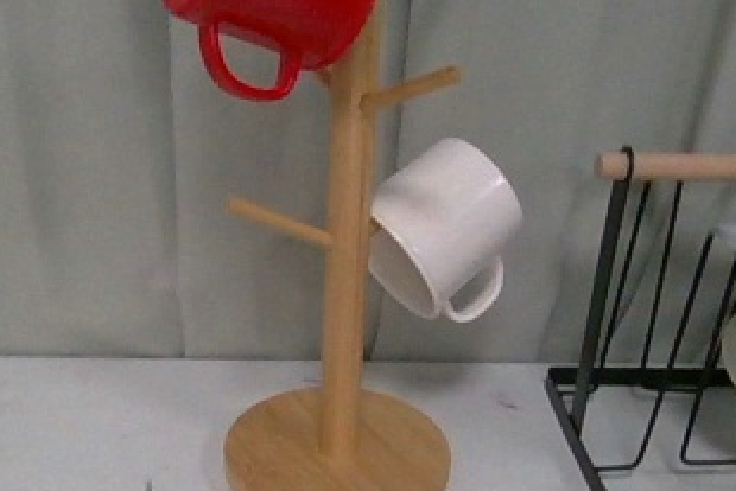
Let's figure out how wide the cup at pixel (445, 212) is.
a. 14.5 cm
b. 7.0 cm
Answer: b. 7.0 cm
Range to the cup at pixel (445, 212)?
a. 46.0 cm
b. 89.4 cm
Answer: a. 46.0 cm
